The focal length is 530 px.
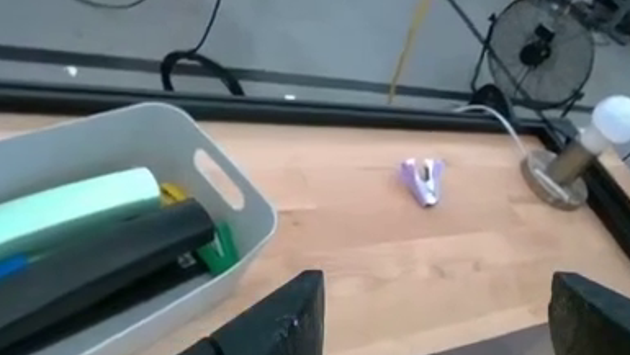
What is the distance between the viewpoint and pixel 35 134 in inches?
13.91

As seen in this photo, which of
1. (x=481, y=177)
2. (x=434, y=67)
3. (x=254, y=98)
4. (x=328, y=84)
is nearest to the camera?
(x=254, y=98)

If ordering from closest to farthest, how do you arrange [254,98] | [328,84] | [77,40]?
[254,98], [77,40], [328,84]

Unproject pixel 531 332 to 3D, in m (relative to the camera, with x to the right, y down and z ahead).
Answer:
(0.172, 0.124, 0.400)

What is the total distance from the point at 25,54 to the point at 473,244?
173.7 centimetres

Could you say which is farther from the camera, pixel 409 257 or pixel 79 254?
pixel 409 257

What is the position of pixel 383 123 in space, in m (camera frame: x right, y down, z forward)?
(0.084, -0.065, 0.637)

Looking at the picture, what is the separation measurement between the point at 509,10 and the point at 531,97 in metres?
0.470

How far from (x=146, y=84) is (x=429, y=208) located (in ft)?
5.158

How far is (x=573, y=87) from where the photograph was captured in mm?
2566

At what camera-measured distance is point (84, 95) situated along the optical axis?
48.2 centimetres

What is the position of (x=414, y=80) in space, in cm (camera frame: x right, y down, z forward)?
(51.1, -48.9, 266.4)

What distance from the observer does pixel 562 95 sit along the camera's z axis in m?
2.621

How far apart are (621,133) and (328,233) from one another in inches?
15.20

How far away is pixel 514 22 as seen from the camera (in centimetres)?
271.1

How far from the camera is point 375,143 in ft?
2.008

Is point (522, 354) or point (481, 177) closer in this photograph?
point (522, 354)

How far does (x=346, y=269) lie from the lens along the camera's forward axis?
1.544 ft

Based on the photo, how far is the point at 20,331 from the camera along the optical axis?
0.312 metres

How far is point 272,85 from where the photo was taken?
2183 millimetres

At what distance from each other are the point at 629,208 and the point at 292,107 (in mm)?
494

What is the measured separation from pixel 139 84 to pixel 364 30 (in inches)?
52.04

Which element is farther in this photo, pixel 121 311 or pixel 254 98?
pixel 254 98
